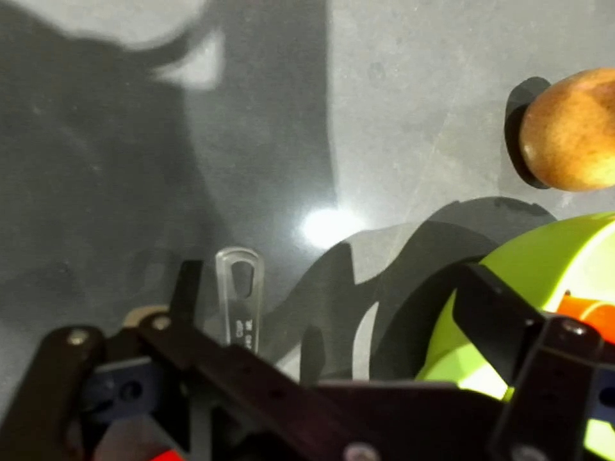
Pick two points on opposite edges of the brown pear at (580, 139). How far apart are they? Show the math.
True size: about 6.7 cm
Edge pixels: (580, 72), (580, 191)
Size in pixels = 191 - 72 = 119 px
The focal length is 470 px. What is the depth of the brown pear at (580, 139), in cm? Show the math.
Distance = focal length * true size / size in pixels = 470 * 6.7 / 119 = 26.5 cm
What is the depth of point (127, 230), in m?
0.20
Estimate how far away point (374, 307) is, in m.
0.25
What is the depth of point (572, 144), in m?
0.26
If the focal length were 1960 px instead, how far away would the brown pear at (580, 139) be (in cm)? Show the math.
Distance = focal length * true size / size in pixels = 1960 * 6.7 / 119 = 110.4 cm
